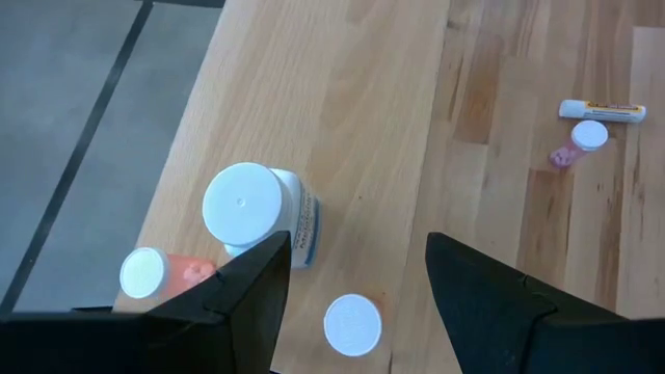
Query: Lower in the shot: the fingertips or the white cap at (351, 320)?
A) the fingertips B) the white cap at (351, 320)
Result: B) the white cap at (351, 320)
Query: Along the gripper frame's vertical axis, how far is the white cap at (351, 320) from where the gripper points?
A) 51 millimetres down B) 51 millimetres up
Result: A) 51 millimetres down
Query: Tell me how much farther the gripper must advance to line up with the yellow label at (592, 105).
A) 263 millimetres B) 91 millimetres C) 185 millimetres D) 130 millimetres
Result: A) 263 millimetres
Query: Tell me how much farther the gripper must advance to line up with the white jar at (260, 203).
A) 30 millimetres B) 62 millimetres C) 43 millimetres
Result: C) 43 millimetres
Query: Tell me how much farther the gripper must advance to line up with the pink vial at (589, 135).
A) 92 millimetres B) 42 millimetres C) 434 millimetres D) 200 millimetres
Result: D) 200 millimetres
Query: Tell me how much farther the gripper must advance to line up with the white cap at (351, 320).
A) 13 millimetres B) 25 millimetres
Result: B) 25 millimetres
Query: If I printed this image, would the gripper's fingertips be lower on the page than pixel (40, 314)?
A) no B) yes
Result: A) no
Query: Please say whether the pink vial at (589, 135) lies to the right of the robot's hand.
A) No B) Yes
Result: B) Yes
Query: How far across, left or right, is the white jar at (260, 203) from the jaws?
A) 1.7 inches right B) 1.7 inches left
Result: B) 1.7 inches left
